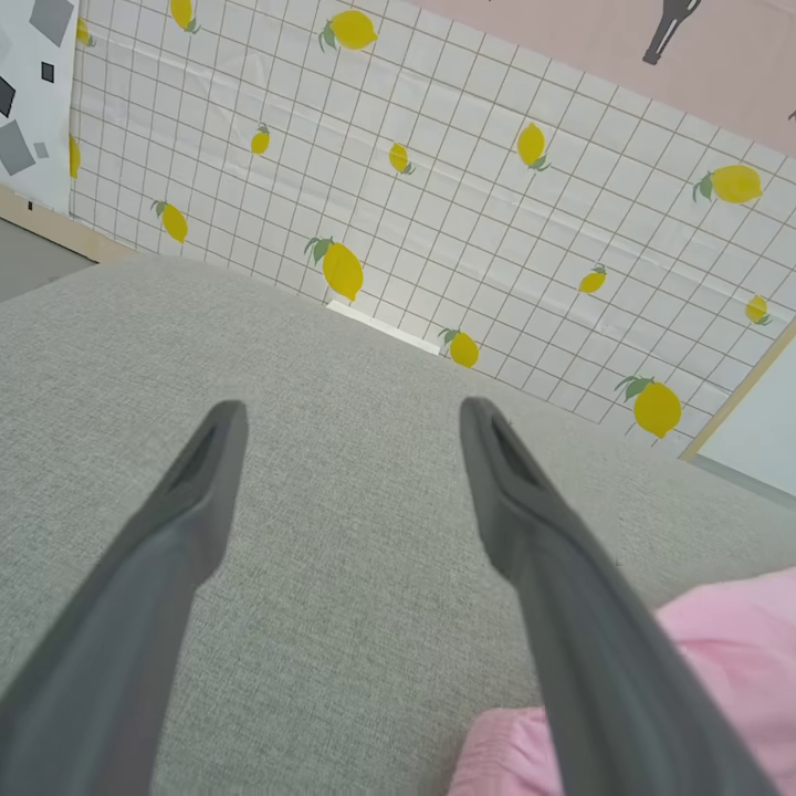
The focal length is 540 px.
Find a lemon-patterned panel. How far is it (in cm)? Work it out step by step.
Position in the image: (464, 188)
Opposite edges: (77, 51), (788, 322)
Span in pixels = √((788 - 77)² + (322 - 51)²) = 761 px
Physical span ≈ 123.4 cm
Distance = focal length · physical span / span in pixels = 540 · 123.4 / 761 = 87.6 cm
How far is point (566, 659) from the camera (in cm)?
6.2
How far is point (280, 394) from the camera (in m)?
0.335
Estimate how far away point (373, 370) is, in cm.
39.7
